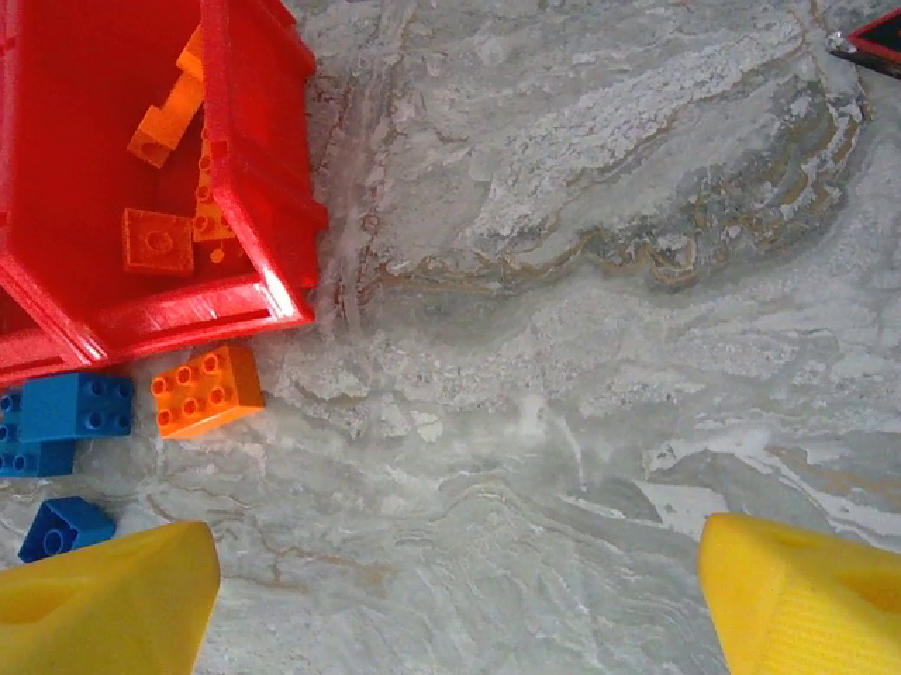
width (the flat orange brick seen at column 207, row 391): 35 mm.
the flat orange brick seen at column 207, row 391 maximum length: 51 mm.
the flat orange brick seen at column 207, row 391 distance from lens: 261 mm.
